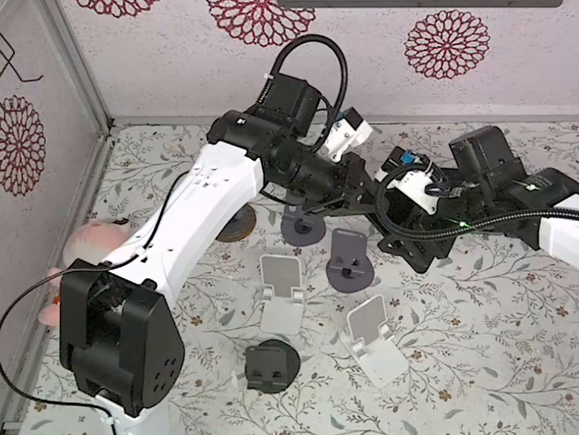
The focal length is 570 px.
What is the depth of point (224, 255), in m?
1.028
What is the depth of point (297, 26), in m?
1.111
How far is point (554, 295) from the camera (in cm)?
97.9
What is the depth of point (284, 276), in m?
0.907
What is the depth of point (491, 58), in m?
1.181
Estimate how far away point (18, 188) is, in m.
0.979
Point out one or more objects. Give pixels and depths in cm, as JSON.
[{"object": "white phone stand", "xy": [375, 345], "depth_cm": 89.9}, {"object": "silver phone stand", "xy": [281, 277], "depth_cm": 91.4}, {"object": "black round phone stand", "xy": [273, 368], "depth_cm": 84.6}]
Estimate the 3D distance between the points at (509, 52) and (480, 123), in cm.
16.1
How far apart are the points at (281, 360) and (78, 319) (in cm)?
38.8
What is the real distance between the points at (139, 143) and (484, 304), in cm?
76.2
